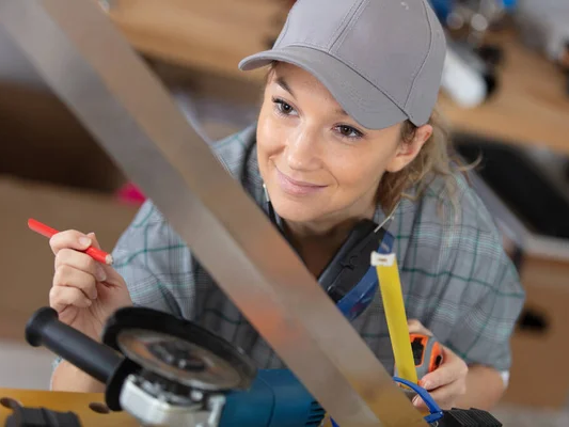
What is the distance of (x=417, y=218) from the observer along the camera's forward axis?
1.10 metres

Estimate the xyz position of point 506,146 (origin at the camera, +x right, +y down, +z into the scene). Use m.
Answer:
(0.64, -0.19, 2.45)

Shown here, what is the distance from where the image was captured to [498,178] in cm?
225

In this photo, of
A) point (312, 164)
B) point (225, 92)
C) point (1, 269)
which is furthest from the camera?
point (225, 92)

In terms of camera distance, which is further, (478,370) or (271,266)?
(478,370)

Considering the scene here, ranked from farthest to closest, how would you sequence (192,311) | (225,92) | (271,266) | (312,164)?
(225,92), (192,311), (312,164), (271,266)

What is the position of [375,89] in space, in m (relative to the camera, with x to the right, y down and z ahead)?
(0.09, -0.12, 0.82)

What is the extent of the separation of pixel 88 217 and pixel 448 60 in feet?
2.78

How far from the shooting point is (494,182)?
2216 mm

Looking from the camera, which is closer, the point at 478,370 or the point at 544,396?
the point at 478,370

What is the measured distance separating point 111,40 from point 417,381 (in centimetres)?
47

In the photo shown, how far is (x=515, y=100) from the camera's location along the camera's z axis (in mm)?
1840

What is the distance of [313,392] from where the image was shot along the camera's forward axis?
578mm

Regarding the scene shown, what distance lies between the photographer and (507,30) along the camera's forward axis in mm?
2173

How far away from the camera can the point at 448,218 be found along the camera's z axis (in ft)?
3.62

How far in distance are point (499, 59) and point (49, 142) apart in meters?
1.13

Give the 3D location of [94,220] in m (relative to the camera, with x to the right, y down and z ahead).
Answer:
(-0.40, 0.01, 1.80)

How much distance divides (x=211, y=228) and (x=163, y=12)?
1372 mm

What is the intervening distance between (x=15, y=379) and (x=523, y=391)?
48.3 inches

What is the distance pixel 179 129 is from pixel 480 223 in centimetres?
70

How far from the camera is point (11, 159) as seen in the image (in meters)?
2.18

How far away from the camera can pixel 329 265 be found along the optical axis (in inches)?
37.0
